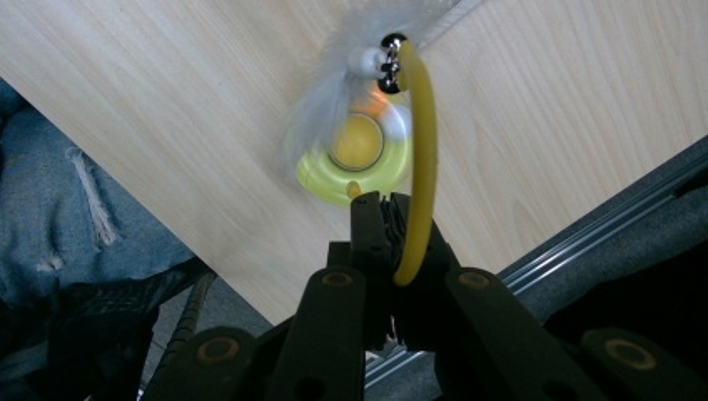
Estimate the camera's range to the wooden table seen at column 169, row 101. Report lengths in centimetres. 26.9 centimetres
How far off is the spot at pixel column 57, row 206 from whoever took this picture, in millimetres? 309 millimetres
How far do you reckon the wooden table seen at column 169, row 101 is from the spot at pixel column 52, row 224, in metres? 0.160 metres
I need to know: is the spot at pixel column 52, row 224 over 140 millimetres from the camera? yes
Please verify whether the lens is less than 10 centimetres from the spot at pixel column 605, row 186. no
